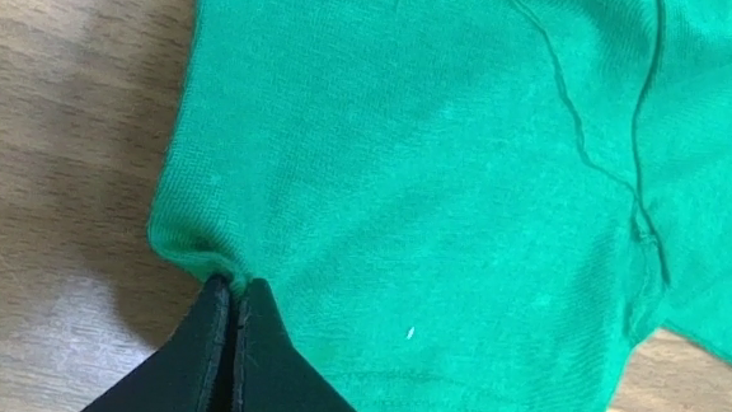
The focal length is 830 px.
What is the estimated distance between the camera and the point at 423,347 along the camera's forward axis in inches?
8.45

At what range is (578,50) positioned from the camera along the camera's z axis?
210 millimetres

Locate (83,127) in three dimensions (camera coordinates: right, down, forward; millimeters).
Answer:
(-57, -16, 161)

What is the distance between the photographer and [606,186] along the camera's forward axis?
0.229 meters

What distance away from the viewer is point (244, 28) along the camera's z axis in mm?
171

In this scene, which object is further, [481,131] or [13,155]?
[481,131]

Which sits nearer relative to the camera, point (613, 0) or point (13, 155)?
point (13, 155)

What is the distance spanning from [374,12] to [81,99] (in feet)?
0.220

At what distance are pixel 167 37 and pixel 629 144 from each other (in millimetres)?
128

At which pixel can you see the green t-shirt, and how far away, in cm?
(525,68), 20.5 cm

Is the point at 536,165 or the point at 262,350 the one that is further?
the point at 536,165

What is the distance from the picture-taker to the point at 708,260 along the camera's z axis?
25.5 cm

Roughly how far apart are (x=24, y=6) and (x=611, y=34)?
0.454 ft

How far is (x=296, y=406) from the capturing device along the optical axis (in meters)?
0.087

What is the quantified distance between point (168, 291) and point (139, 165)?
0.029 meters

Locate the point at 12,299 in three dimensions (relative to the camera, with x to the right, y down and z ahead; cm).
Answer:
(-7.2, 1.9, 16.2)

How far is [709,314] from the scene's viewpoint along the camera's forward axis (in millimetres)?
266

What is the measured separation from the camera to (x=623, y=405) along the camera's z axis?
263mm
